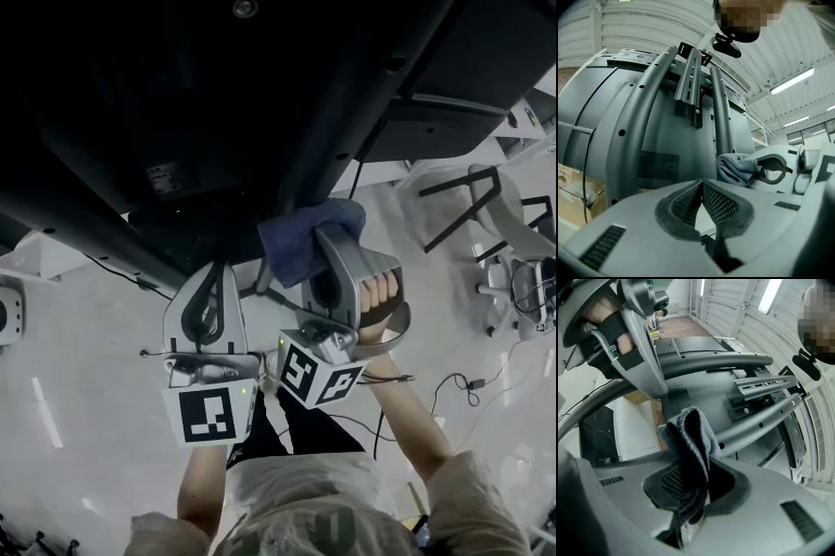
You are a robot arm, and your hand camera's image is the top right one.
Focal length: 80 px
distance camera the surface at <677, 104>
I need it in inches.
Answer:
9.9 in
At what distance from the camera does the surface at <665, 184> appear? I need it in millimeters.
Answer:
164 mm
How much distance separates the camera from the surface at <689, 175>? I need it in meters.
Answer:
0.193 m
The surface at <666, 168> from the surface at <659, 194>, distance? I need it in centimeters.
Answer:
11.2 cm
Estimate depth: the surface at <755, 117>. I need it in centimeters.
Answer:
219.8 cm
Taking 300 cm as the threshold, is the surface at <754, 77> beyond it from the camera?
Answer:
Nope
